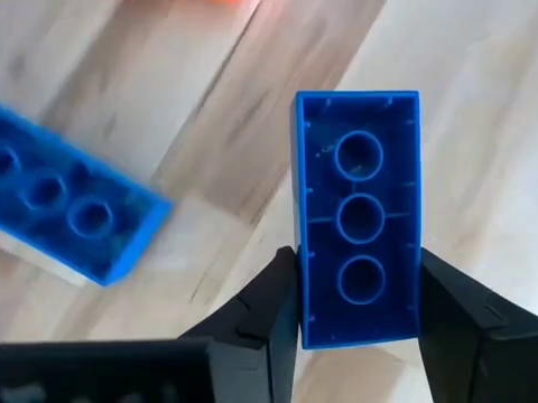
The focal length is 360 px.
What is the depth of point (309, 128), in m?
0.09
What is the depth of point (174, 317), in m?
0.14
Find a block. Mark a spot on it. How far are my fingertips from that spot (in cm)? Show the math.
Where the fingertips would meet: pixel (354, 264), depth ~ 10.9 cm
Block: pixel (354, 128), depth ~ 9.1 cm
Ahead = object depth - fingertip depth = 9.1 - 10.9 = -1.8 cm
Right of the fingertips ~ -0.2 cm
Down from the fingertips ~ -3.7 cm
Total distance = sqrt(ahead**2 + right**2 + down**2) = sqrt((-1.8)**2 + (-0.2)**2 + (-3.7)**2) = 4.1 cm
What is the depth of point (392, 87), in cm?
15.8
